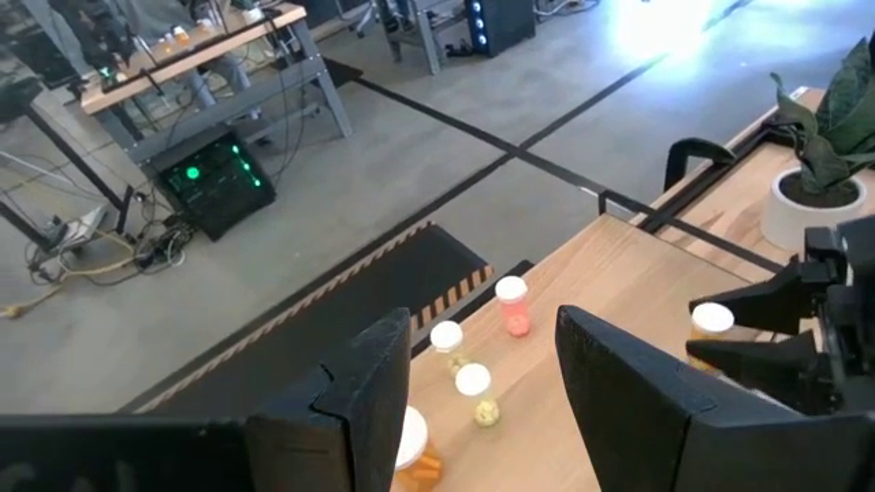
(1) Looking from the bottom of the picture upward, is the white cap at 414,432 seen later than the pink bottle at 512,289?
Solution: No
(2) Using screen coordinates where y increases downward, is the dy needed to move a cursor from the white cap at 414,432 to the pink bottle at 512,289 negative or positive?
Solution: Negative
